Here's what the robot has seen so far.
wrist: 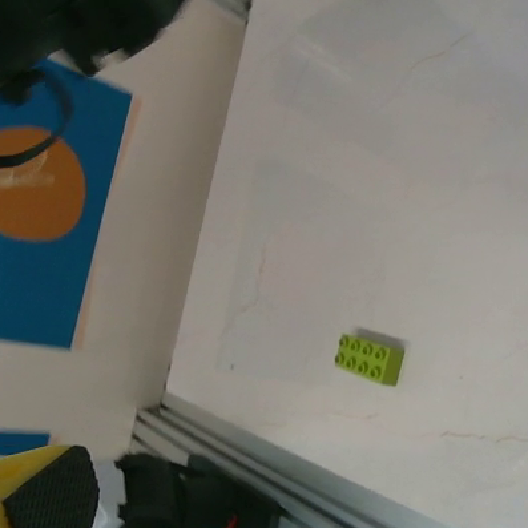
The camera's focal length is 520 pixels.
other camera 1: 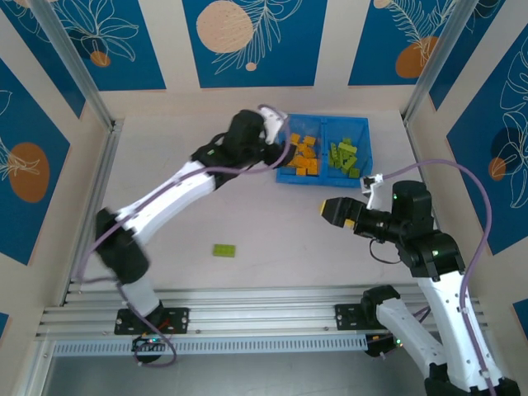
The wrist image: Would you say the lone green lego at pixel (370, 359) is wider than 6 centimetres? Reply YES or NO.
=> NO.
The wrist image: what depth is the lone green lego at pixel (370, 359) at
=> Approximately 45.6 centimetres.
